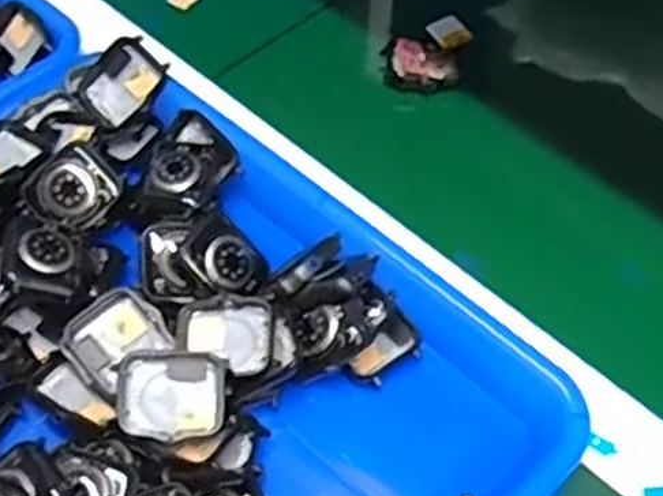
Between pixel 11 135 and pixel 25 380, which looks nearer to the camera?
pixel 25 380

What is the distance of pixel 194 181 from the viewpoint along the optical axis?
0.43m

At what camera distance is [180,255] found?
0.40 m

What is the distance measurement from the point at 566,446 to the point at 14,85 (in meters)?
0.33

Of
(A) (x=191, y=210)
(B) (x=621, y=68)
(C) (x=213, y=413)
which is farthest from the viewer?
(B) (x=621, y=68)

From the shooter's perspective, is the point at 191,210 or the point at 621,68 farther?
the point at 621,68

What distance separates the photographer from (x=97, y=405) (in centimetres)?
37.7

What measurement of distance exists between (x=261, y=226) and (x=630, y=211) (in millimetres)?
325

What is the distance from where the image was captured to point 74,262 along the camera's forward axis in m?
0.40

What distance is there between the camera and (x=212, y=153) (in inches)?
17.28

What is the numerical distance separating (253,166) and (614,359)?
360 millimetres

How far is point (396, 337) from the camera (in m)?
0.41

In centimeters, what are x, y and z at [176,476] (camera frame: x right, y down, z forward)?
(-6.3, 9.2, 35.0)

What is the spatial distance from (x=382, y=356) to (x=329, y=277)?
1.75 inches

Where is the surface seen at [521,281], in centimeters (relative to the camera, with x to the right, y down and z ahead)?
(14.6, 2.7, 69.2)

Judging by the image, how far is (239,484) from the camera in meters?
0.35

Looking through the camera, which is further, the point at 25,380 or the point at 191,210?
the point at 191,210

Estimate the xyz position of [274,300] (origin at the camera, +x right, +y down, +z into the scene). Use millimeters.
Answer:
(-25, 23, 389)

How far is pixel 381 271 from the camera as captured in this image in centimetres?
40.2

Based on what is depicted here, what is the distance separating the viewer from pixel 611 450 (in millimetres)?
379

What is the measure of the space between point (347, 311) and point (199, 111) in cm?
14.2

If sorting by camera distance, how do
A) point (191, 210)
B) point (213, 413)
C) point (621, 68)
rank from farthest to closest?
1. point (621, 68)
2. point (191, 210)
3. point (213, 413)

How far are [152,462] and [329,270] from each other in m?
0.11
